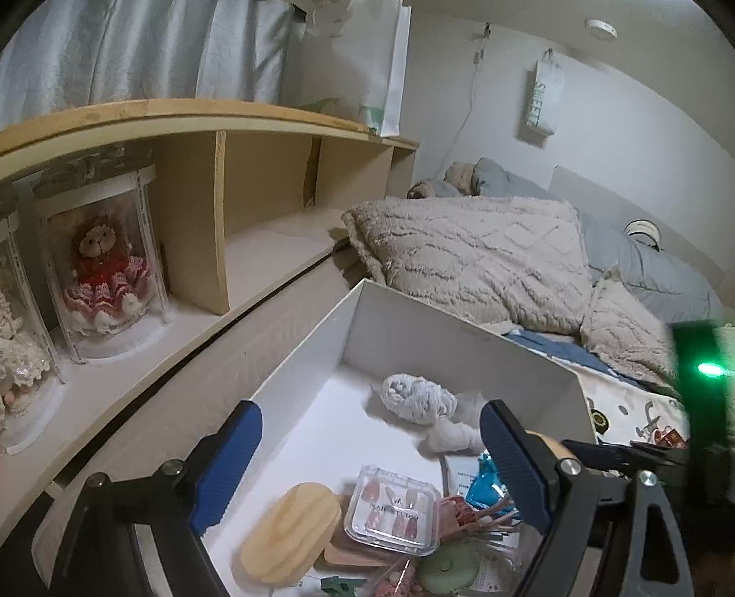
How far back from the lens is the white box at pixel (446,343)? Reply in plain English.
The white box at pixel (446,343) sits about 30.6 cm away.
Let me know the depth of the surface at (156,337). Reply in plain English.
Approximately 32.3 cm.
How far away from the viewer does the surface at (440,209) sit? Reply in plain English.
It's roughly 64.0 cm from the lens.
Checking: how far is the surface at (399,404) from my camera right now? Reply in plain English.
Looks like 29.3 cm.
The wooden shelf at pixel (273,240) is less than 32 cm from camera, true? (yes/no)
no
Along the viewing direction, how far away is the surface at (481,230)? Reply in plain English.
Somewhere near 61.7 cm.
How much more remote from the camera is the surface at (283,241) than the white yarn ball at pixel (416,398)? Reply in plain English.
Looks like 37.3 cm.
